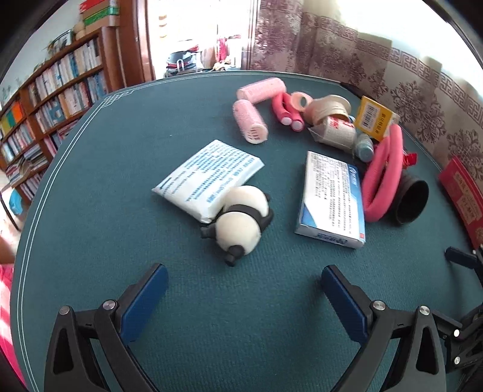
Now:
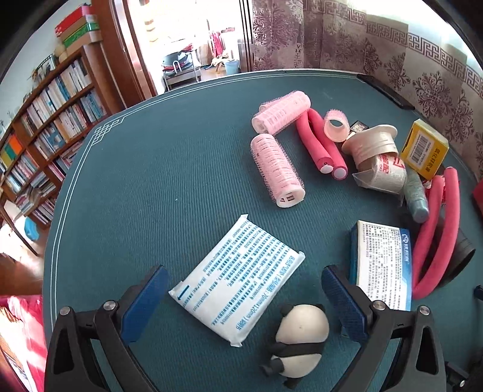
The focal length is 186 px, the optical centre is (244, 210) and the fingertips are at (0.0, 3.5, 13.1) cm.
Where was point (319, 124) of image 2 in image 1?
[289, 101]
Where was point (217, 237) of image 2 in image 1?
[198, 150]
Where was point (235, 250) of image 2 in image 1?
[210, 154]
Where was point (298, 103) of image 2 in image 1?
[274, 84]
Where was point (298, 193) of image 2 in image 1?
[262, 131]
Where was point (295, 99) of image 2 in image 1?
[271, 82]
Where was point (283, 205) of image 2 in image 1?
[251, 141]
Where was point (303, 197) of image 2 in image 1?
[266, 137]
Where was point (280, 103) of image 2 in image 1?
[259, 83]
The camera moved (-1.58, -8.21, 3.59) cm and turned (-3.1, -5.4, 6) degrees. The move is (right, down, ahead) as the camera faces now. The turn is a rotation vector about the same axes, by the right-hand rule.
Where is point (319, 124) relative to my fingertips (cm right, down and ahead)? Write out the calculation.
Same point in image 1: (289, 101)
Lens distortion: too large to triangulate
Estimated depth ≈ 17.9 cm
Right of the camera ≈ 8.4 cm
Down from the camera ≈ -9.5 cm
From the fingertips = (right, down, depth) - fingertips = (8.4, -9.5, 17.9) - (0.0, 3.5, 13.1) = (8.4, -13.0, 4.8) cm
Between the fingers? no
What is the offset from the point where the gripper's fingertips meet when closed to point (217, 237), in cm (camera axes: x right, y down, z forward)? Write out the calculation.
Same point in image 1: (198, 150)
Lens distortion: small
Corrected for the turn = (198, 150) rotated by (3.1, 5.4, -6) degrees = (209, 144)
Disparity in y = 144 - 237 = -93 px
Pixels from centre = 144 - 210 = -66 px
Depth = (focal length × move down - pixels from centre × move ahead) / disparity = (186 × (-8.21) - (-66) × 3.59) / (-93) = (-1527.06 - (-236.94)) / (-93) = -1290.12 / (-93) = 13.9 cm
Right of the camera = (x - centre x) × depth / focal length = (217 - 244) × 13.9 / 186 = -2.0 cm
Down from the camera = (y - centre y) × depth / focal length = (237 - 210) × 13.9 / 186 = 2.0 cm
From the fingertips = (right, down, depth) - fingertips = (-2.0, 2.0, 13.9) - (0.0, 3.5, 13.1) = (-2.0, -1.5, 0.8) cm
Between the fingers? maybe
